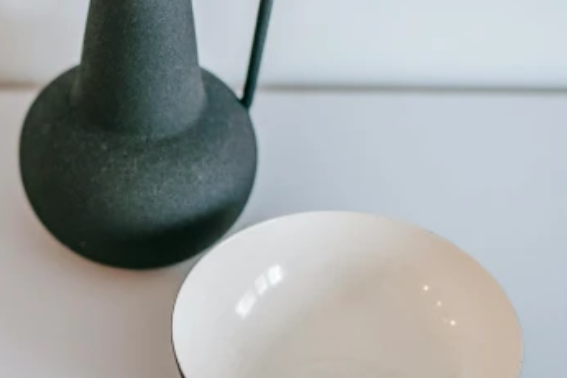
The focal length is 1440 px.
<question>How far is the black vase at 145,112 away from the white bowl at 345,347 in mm?</question>
<answer>186 mm</answer>
